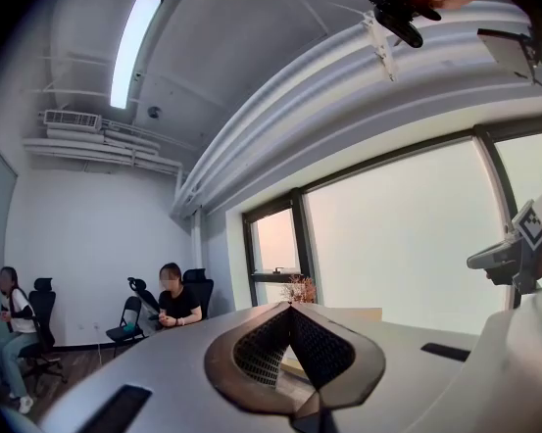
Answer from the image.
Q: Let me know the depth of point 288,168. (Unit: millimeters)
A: Roughly 1245 mm
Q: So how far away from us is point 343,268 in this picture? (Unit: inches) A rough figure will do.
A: Roughly 45 in
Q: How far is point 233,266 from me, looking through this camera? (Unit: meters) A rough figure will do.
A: Roughly 1.80 m
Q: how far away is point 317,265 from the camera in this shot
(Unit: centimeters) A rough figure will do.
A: Roughly 132 cm
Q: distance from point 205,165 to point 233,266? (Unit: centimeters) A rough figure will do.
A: Roughly 122 cm
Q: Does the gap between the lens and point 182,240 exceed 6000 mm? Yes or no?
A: No
